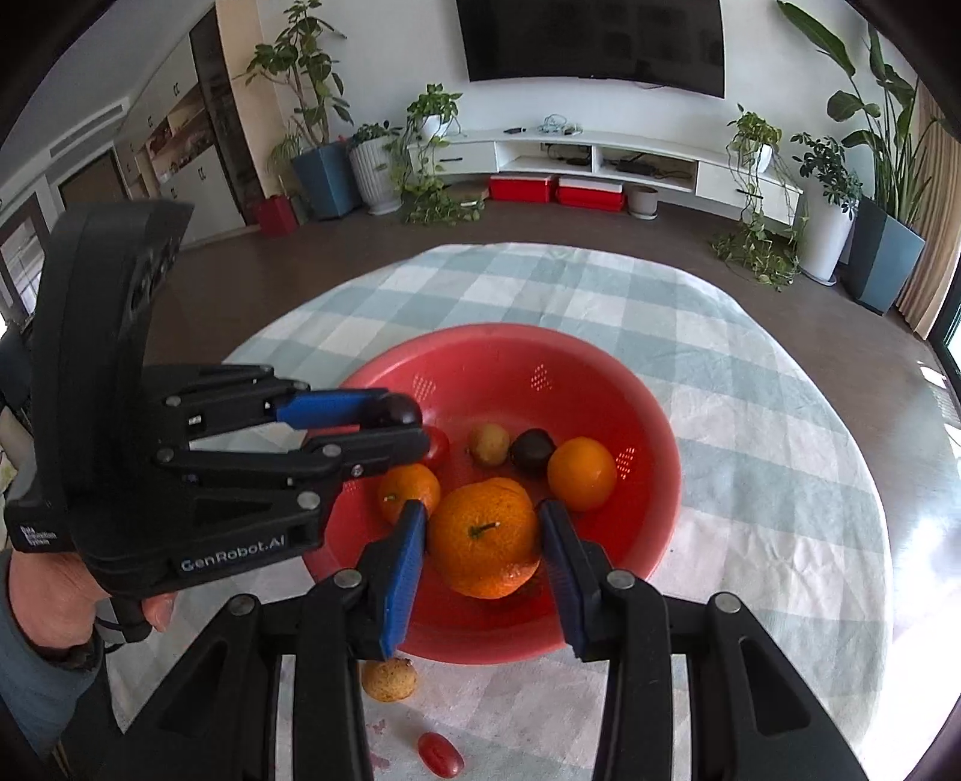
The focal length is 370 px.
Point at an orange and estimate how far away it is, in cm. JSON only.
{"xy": [582, 473], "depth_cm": 18.2}
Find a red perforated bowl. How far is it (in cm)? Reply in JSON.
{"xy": [518, 378], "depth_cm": 24.1}
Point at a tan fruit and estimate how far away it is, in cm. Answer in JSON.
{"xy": [388, 682], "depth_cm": 13.6}
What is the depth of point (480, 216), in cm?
173.0
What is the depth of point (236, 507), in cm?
8.7
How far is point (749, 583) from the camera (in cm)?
15.6
